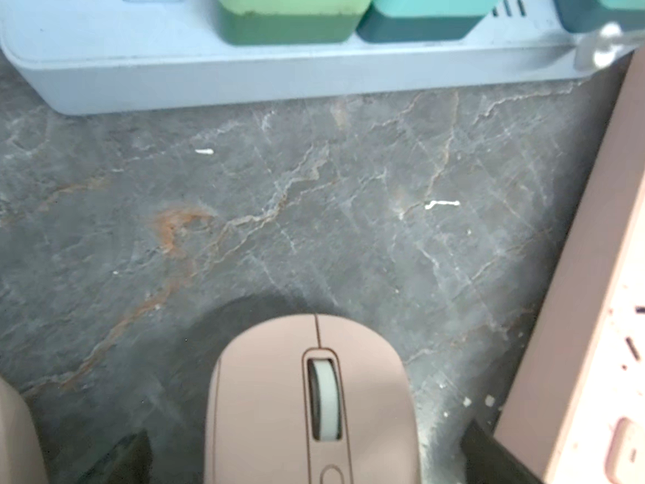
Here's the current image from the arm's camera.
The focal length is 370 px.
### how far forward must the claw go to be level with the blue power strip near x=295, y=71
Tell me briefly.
Roughly 6.6 centimetres ahead of the tips.

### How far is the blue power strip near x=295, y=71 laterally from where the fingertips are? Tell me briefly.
Roughly 0.3 centimetres left for the blue power strip near x=295, y=71.

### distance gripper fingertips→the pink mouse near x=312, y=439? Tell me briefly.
I estimate 0.7 centimetres.

